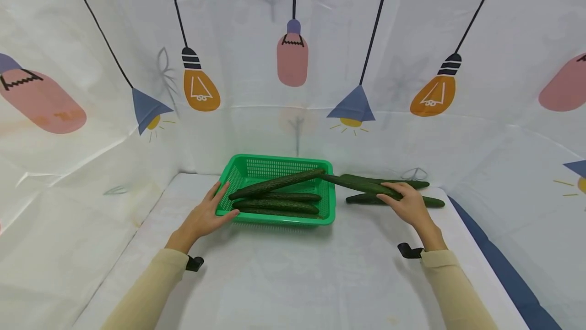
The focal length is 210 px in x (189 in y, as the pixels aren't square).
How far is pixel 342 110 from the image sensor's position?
58.8 centimetres

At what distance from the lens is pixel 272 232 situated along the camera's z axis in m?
0.622

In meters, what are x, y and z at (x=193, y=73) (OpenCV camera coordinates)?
(-0.249, -0.255, 0.522)

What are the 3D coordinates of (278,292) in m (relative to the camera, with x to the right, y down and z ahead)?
(-0.036, 0.344, 0.513)

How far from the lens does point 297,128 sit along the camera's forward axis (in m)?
0.647

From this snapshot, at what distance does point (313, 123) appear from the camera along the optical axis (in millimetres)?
631

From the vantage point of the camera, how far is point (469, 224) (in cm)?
66.0

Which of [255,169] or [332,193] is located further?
[255,169]

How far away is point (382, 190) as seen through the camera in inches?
22.37

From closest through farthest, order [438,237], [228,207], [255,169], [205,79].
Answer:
[438,237]
[205,79]
[228,207]
[255,169]

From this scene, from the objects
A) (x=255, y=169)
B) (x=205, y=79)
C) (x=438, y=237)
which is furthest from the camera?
(x=255, y=169)

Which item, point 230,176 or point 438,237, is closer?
point 438,237

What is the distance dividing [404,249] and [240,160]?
56.6 cm

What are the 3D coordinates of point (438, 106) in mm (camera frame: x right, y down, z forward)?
(392, -179, 566)

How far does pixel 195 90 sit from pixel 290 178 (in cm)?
38.9

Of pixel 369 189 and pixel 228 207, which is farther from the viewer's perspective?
pixel 228 207

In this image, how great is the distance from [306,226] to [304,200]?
0.303 ft

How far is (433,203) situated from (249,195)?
0.602 m

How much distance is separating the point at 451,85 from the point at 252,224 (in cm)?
67.7

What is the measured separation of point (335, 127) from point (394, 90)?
184 mm

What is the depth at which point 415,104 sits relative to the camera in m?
0.565

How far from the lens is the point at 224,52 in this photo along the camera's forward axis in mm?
493

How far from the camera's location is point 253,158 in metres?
0.741
